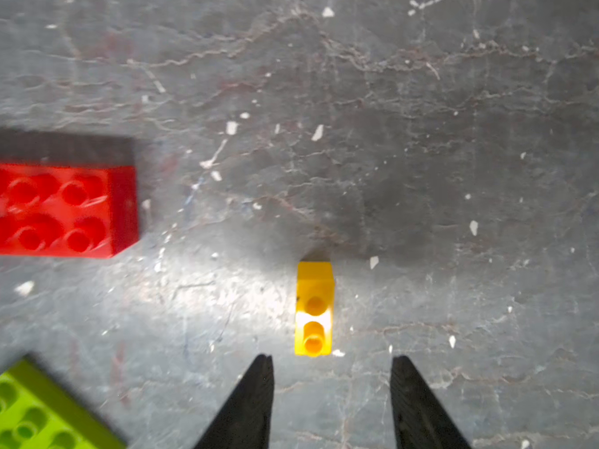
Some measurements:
> To switch this shot from landscape to portrait, suppose you rotate it a quarter turn to the right, clockwise. Would the lime green studded plastic brick at 33,426 then sit below or above the yellow lego brick at 314,302?
a: above
b: below
a
> If you sort the yellow lego brick at 314,302 and the lime green studded plastic brick at 33,426 by x ascending, which is at index 0, the yellow lego brick at 314,302 or the lime green studded plastic brick at 33,426?
a: the yellow lego brick
b: the lime green studded plastic brick
b
